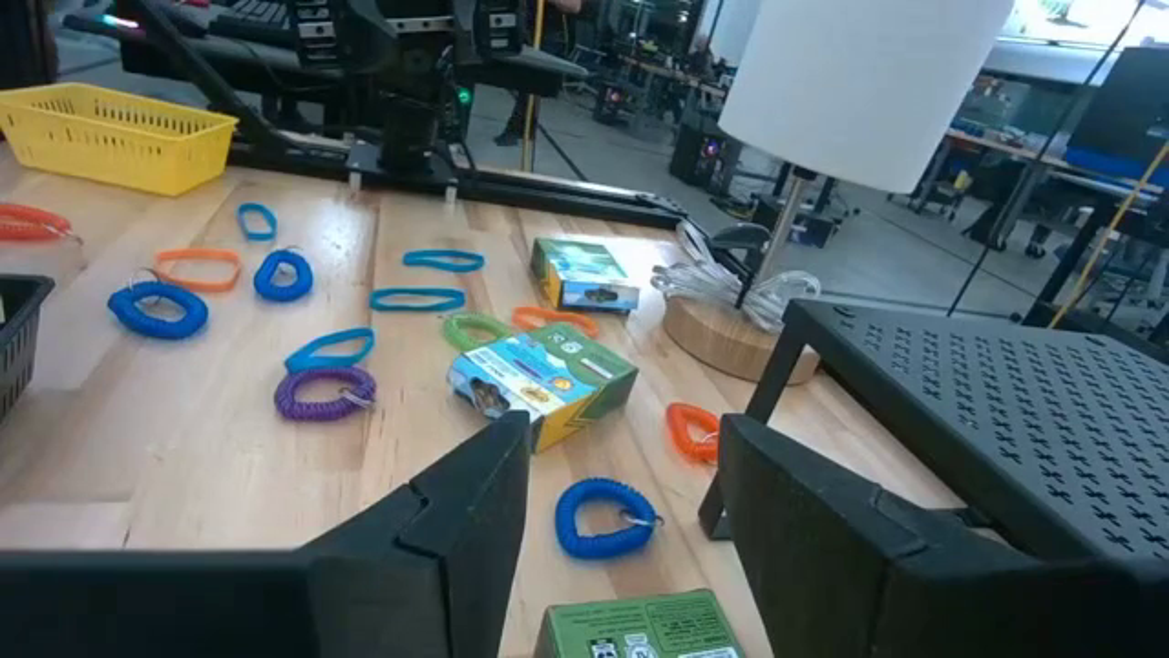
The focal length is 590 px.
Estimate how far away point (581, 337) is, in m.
0.420
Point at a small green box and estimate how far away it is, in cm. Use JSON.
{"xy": [660, 627], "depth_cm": 22.2}
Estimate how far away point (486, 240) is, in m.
0.619
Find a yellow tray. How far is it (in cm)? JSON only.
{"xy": [95, 134], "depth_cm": 49.2}
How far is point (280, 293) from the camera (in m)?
0.417
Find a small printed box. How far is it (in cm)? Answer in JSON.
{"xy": [578, 271], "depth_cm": 52.6}
